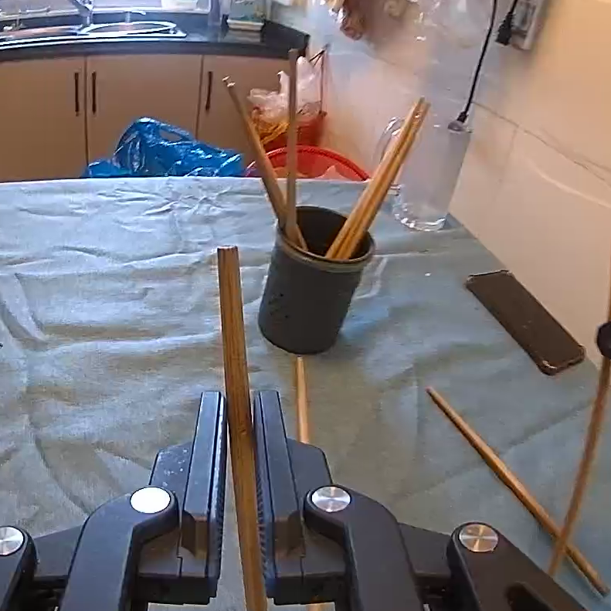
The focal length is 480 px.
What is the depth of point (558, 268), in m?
0.613
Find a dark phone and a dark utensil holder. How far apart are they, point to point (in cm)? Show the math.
Dark phone: pixel (546, 341), depth ≈ 44.0 cm
Dark utensil holder: pixel (306, 300), depth ≈ 37.1 cm
Difference across the image ≈ 28.8 cm
Depth difference = 44.0 - 37.1 = 6.9 cm
Distance = √(difference across the image² + depth difference²) = √(28.8² + 6.9²) = 29.6 cm
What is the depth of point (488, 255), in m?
0.598
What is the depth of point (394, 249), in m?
0.572
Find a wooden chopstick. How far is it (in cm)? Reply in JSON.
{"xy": [490, 456], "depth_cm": 32.3}
